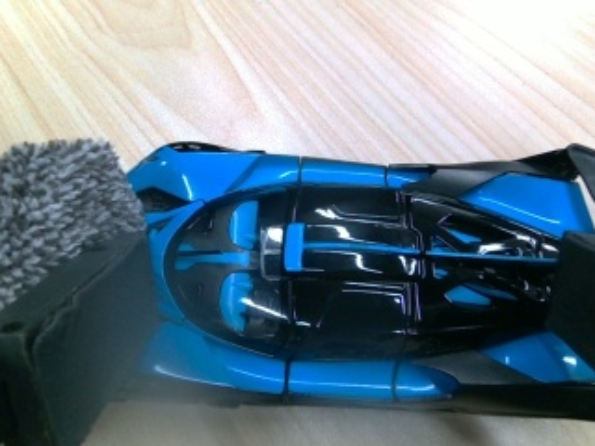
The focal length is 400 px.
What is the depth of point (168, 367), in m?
0.083
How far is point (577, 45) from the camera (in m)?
0.175
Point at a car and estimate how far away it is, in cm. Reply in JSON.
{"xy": [354, 274], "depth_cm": 8.9}
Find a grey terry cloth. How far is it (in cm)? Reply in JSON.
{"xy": [49, 201], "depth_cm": 7.0}
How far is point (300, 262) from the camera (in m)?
0.090
